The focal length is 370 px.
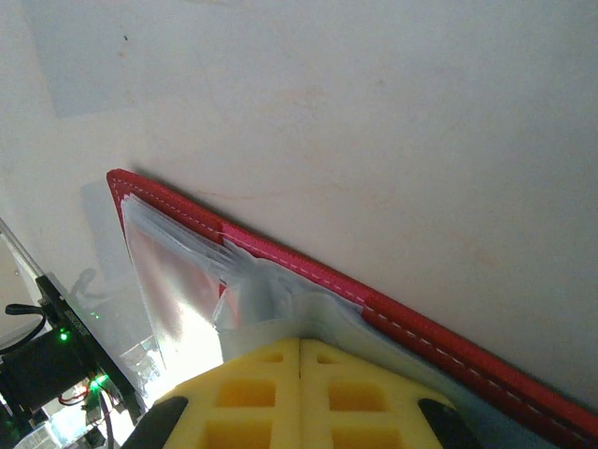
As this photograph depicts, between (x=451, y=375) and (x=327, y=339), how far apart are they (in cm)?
2.9

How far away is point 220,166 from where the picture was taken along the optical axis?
9.3 cm

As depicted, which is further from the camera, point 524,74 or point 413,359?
point 413,359

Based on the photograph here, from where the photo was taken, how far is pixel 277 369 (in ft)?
0.241

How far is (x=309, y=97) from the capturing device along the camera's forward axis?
2.59 inches

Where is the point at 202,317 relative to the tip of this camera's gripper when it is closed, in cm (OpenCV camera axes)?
(-3.4, -0.2, 3.0)

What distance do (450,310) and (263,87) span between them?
0.054m

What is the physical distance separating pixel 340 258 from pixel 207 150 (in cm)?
4.5

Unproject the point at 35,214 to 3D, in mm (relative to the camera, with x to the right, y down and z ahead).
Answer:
(-222, -8, 308)

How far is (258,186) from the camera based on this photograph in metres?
0.086

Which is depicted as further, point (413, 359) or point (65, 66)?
point (65, 66)

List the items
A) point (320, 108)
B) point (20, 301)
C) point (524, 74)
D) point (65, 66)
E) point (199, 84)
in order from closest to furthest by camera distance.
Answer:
1. point (524, 74)
2. point (320, 108)
3. point (199, 84)
4. point (65, 66)
5. point (20, 301)

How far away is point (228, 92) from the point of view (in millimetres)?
80

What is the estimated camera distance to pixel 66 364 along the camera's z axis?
35.5 centimetres

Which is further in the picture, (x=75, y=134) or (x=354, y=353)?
(x=75, y=134)

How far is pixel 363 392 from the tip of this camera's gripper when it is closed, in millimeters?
25

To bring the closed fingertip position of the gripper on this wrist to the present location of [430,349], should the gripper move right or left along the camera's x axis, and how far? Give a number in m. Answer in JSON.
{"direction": "right", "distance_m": 0.023}

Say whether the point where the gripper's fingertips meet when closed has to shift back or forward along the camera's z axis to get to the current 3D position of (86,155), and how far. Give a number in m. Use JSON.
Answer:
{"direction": "forward", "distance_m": 0.065}

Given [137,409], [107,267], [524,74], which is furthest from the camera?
[137,409]

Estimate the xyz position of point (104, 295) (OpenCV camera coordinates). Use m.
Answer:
(-0.131, 0.048, 0.248)

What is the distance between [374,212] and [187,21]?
2.30 inches

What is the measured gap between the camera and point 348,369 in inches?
2.91

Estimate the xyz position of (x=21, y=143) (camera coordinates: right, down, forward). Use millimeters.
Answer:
(-177, -52, 233)

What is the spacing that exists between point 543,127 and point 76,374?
0.435 metres

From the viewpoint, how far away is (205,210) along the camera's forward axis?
0.334 feet

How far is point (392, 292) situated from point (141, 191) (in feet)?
0.289

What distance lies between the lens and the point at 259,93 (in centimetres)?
7.4
